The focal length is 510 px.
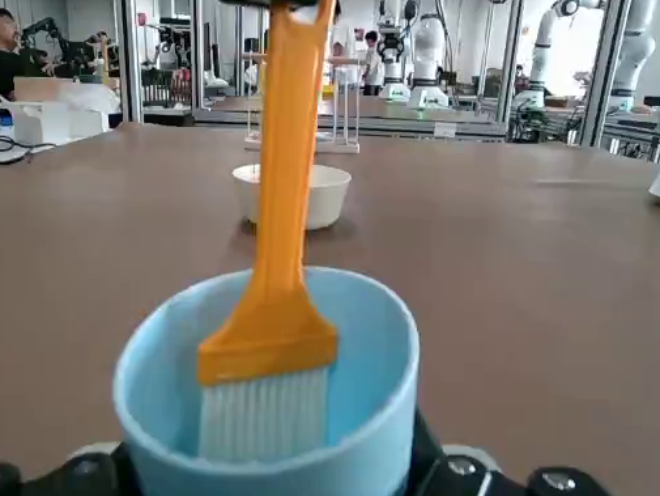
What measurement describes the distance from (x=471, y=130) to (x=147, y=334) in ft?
6.61

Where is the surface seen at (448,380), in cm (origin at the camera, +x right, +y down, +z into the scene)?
(6.0, 6.7, 25.8)

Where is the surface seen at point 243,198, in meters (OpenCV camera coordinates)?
(-0.084, -0.049, 0.495)

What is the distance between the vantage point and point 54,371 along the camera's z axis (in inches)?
9.65

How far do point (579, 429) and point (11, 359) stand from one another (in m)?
0.28

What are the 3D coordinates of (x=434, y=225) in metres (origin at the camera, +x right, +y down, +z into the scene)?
(0.109, -0.023, 0.533)

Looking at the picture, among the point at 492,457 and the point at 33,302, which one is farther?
the point at 33,302

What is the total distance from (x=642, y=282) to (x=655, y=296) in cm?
2.8

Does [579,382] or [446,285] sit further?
[446,285]

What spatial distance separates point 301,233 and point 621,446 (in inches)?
7.36

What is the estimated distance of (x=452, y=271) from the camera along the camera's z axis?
405mm

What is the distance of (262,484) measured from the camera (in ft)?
0.28

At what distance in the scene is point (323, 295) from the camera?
143 mm

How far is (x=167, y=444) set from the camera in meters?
0.12

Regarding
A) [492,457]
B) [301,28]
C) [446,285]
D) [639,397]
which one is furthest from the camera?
[446,285]

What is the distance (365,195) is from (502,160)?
0.49m

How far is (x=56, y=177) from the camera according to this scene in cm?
66.5

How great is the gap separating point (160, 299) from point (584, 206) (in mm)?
556

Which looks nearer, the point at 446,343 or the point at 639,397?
the point at 639,397

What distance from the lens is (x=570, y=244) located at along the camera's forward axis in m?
0.50

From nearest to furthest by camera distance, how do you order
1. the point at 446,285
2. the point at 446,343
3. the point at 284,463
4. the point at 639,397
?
1. the point at 284,463
2. the point at 639,397
3. the point at 446,343
4. the point at 446,285

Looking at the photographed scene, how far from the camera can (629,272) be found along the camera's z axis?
0.42 metres

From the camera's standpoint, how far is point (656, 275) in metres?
0.42
